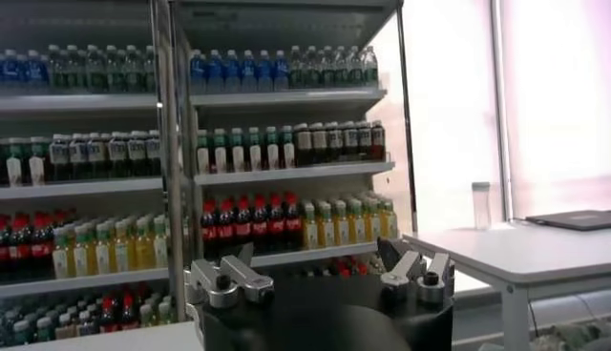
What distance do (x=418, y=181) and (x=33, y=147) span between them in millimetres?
1946

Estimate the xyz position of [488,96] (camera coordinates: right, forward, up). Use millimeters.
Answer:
(1216, 2136, 559)

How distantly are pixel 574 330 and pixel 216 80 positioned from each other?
1935mm

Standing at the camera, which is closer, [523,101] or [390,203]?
[390,203]

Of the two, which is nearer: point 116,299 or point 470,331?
point 116,299

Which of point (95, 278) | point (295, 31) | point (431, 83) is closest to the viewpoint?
point (95, 278)

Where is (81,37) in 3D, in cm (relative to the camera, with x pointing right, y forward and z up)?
(-102.7, 141.6, 63.8)

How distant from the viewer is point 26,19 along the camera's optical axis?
1.291m

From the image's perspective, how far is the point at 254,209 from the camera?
1360 mm

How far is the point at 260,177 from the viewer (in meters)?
1.332

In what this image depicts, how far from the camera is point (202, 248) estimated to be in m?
1.298

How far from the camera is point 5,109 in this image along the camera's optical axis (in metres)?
1.202

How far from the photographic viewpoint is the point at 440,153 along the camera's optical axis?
2062 millimetres

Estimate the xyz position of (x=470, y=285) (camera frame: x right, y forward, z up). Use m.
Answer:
(1.117, 2.183, -0.739)

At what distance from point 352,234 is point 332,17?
0.974 m

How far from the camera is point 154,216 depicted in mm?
1338

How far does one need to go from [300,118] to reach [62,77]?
1.027 metres

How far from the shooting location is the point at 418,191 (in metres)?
2.024

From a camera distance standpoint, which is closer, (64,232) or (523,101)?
(64,232)

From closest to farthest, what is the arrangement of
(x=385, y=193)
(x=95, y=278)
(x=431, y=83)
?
(x=95, y=278) < (x=385, y=193) < (x=431, y=83)

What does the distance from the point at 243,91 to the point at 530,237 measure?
4.077 feet

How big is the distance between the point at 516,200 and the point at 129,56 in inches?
95.58

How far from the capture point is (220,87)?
4.549 ft
